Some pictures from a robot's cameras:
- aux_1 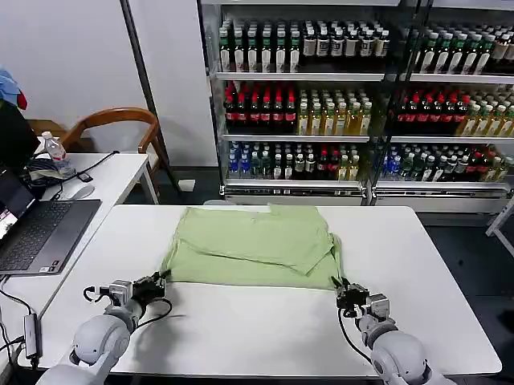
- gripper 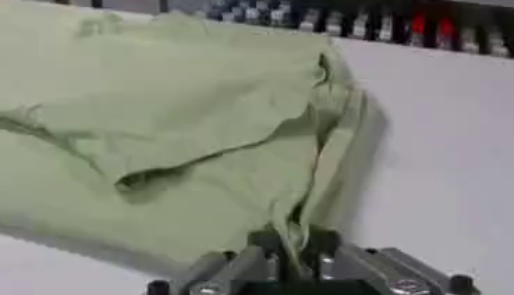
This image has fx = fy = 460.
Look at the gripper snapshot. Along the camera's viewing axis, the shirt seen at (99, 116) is 12.9in out.
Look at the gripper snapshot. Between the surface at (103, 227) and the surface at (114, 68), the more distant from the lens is the surface at (114, 68).
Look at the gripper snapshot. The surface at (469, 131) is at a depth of 13.0in.
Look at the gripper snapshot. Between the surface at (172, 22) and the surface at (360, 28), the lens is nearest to the surface at (172, 22).
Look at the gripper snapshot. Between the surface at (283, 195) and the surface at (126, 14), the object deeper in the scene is the surface at (126, 14).
